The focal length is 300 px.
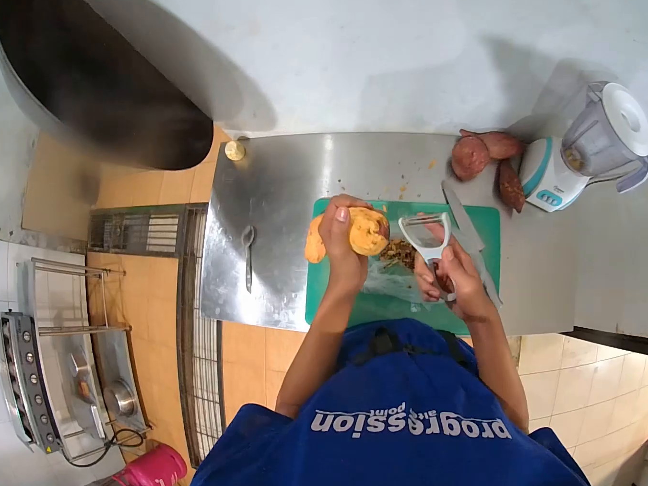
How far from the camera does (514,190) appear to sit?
571 millimetres

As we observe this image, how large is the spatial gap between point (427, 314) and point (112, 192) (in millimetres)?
2541

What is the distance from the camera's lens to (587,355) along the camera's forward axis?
1.123 metres

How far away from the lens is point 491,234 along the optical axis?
0.605 meters

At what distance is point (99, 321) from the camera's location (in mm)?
1917

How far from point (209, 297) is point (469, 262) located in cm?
65.4

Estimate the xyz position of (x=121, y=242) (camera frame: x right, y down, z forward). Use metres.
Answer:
(-1.710, -0.007, 2.055)

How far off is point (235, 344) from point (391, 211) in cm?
130.0

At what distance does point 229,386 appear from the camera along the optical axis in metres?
1.520

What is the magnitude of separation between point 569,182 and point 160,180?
2196mm

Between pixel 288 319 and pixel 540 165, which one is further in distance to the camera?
pixel 288 319

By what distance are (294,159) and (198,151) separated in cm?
27.2

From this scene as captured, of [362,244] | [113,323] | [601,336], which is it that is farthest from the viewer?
[113,323]

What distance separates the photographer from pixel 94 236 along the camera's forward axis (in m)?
2.083

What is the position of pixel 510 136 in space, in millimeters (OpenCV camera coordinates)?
(456, -267, 586)

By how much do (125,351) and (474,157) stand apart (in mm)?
2278

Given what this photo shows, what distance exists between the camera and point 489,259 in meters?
0.591

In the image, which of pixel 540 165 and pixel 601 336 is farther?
pixel 601 336

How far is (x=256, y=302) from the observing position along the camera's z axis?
0.724 meters

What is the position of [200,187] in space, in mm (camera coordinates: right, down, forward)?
(-806, -354, 1766)

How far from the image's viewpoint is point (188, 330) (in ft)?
5.441

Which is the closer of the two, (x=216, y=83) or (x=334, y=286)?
(x=334, y=286)

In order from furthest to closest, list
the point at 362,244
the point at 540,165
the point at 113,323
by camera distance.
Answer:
1. the point at 113,323
2. the point at 540,165
3. the point at 362,244
